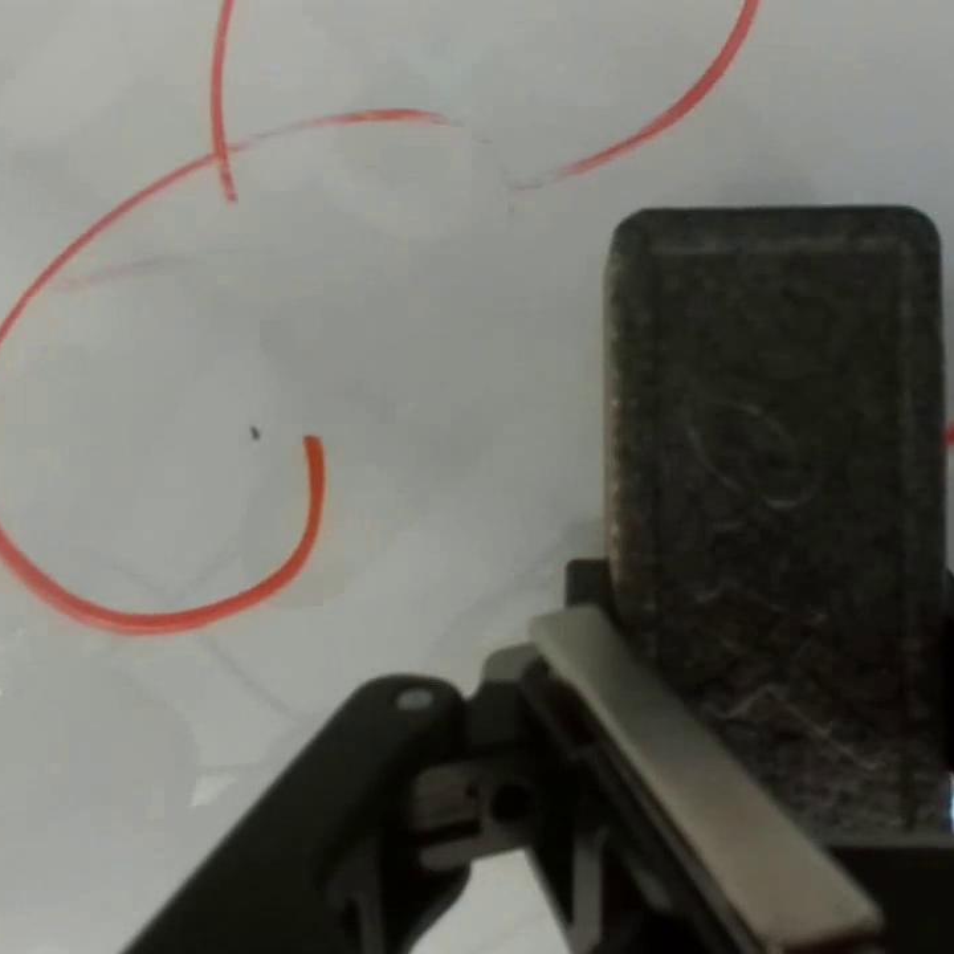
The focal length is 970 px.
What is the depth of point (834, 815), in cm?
14.0
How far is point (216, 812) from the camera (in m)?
0.189
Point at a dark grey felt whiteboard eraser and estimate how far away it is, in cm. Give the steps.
Location: (774, 302)
Endpoints: (608, 524), (944, 520)
Size in pixels = sqrt((944 - 608)^2 + (524 - 520)^2) = 336 px
Physical size: about 4.8 cm
Distance from the camera = focal length * physical size / size in pixels = 970 * 4.8 / 336 = 13.9 cm
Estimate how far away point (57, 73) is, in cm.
21.0
